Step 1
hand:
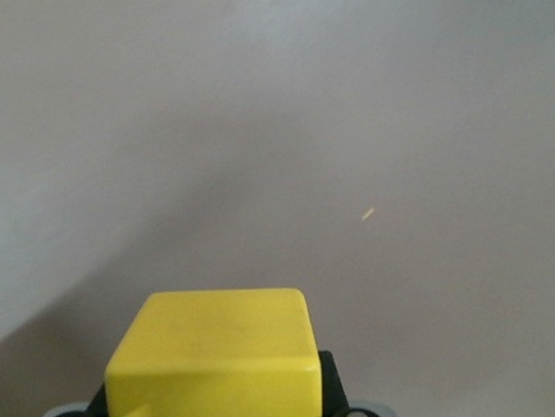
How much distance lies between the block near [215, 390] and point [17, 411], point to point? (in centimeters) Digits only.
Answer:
43.8
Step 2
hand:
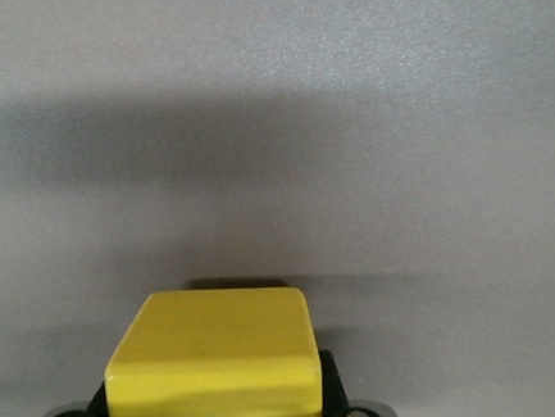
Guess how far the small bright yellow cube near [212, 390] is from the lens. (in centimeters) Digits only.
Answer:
11.3
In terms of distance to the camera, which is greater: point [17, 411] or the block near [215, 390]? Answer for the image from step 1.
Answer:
point [17, 411]
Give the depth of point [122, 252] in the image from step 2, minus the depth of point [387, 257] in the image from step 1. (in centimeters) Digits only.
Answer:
-26.7
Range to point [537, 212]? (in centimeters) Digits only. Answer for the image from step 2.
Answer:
16.5
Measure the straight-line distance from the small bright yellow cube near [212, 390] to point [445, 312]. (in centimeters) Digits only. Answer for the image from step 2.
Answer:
9.3
